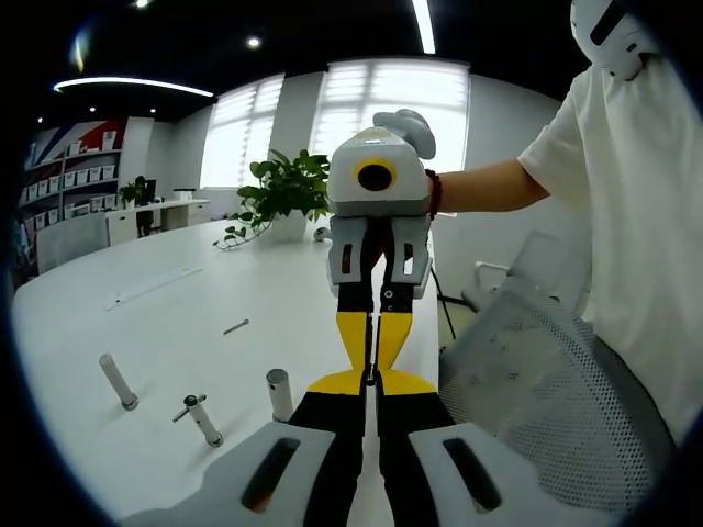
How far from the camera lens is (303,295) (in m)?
0.456

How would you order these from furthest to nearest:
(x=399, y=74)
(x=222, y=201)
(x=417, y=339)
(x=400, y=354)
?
(x=222, y=201) → (x=399, y=74) → (x=417, y=339) → (x=400, y=354)

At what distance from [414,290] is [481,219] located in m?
2.280

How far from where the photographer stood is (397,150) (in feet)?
0.441

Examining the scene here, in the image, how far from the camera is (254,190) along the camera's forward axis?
710 mm

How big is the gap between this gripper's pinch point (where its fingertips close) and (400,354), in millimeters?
220

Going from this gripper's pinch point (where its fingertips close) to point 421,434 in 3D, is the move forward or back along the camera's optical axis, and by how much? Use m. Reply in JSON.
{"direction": "back", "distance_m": 0.060}

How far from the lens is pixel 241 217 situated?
71.5 cm

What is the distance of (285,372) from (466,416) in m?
0.204

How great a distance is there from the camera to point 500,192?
0.268 metres

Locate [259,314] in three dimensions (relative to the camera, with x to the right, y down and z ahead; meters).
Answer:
(-0.184, 0.080, 0.363)

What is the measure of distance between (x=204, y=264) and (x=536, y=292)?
2.337 ft

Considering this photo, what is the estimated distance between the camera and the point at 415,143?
0.494 ft

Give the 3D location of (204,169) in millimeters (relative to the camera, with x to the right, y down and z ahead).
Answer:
(-2876, -1742, 3111)

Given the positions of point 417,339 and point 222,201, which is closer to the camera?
point 417,339

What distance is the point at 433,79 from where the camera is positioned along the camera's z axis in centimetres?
184.8

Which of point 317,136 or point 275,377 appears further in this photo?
point 317,136

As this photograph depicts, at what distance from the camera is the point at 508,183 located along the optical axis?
0.264 metres

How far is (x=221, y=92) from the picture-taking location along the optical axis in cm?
264.2

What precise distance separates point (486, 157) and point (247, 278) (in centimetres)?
234.8

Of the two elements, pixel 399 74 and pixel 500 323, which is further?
pixel 399 74

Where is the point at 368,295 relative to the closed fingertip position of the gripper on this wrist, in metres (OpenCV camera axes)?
(-0.002, -0.039, 0.043)

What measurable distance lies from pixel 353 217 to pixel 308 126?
2810 millimetres

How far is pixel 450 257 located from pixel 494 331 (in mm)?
2139

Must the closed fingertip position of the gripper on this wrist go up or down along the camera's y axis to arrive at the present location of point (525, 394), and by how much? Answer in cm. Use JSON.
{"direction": "down", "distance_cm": 7.0}

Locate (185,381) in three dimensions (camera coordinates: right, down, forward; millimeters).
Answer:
(-213, 133, 185)

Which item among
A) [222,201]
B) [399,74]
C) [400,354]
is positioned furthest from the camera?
[222,201]
